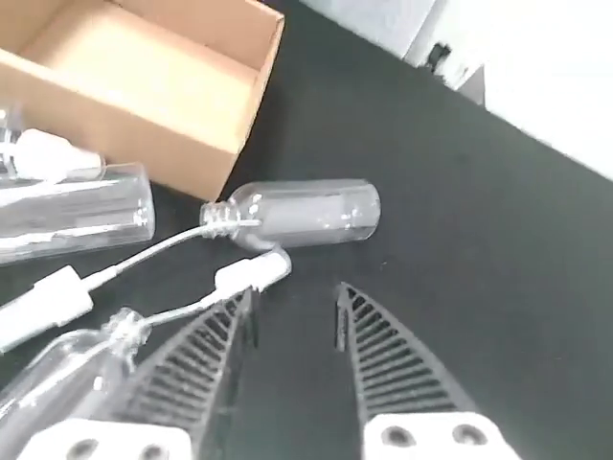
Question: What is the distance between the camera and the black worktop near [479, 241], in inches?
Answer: 13.4

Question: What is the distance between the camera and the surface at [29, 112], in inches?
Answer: 9.1

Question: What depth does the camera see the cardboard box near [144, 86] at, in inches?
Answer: 11.6

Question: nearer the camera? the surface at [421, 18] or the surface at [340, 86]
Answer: surface at [340, 86]

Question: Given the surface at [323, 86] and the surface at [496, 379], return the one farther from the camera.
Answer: surface at [323, 86]

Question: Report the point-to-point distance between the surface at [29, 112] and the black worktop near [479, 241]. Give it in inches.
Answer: 12.3

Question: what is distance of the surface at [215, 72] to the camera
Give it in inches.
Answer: 12.8

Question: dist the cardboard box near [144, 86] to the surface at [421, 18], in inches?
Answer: 12.7

